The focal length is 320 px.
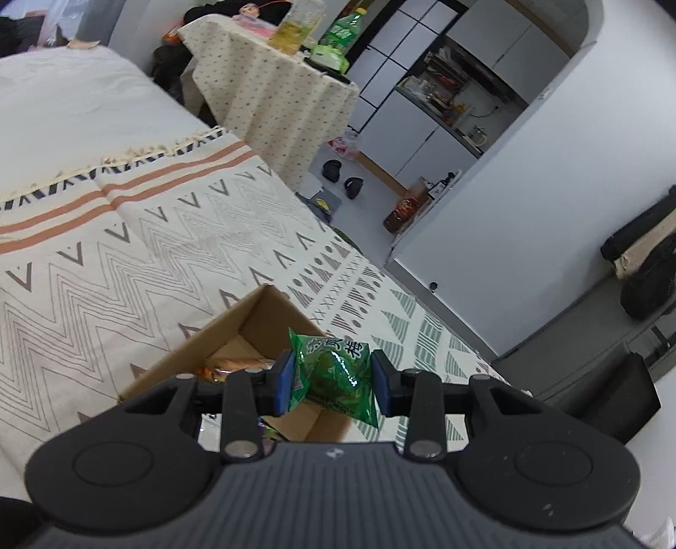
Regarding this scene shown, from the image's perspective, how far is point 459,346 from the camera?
0.679 m

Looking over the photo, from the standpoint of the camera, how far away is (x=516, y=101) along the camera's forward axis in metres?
2.132

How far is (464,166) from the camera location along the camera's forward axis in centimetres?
235.1

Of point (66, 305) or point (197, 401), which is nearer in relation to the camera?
point (197, 401)

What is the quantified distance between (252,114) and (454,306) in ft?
4.710

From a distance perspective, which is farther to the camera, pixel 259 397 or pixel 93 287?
pixel 93 287

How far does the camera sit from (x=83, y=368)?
0.228 metres

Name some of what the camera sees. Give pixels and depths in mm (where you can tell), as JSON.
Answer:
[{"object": "dotted cloth", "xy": [271, 97], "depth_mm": 695}, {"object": "orange-wrapped snack", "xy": [230, 365]}, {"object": "open cardboard box", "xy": [220, 334]}, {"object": "green snack packet", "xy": [334, 376], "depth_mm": 133}]

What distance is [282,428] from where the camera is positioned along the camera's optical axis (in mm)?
318

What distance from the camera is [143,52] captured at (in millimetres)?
964

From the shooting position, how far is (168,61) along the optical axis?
911 millimetres

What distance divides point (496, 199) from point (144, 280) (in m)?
1.477

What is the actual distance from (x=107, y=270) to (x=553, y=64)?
308.9cm

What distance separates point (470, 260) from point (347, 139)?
4.846ft

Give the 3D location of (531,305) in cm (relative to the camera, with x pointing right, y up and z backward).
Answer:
(109.5, -13.2, -149.4)

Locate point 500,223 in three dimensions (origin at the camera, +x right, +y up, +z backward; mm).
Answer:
(823, 286, -1381)

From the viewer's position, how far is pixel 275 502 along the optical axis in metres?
0.045

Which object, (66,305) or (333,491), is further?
(66,305)
